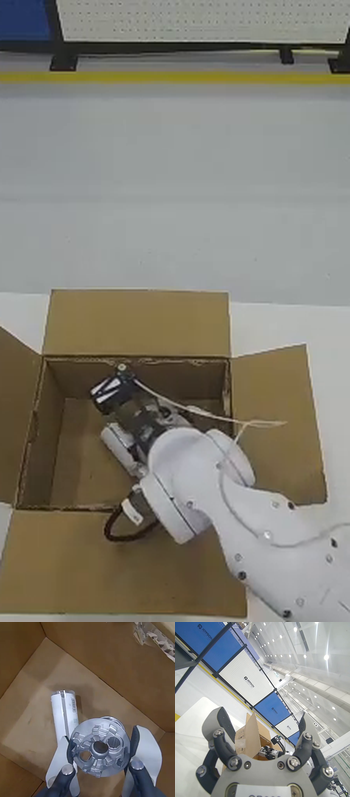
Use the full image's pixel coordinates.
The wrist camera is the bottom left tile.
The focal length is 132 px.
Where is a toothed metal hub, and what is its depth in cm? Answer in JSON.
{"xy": [99, 750], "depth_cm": 11.3}
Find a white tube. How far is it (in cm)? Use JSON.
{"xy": [65, 709], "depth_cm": 20.0}
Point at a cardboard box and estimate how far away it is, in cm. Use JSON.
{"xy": [153, 655], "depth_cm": 11.6}
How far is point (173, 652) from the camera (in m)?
0.105
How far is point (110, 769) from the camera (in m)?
0.115
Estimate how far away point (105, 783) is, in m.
0.264
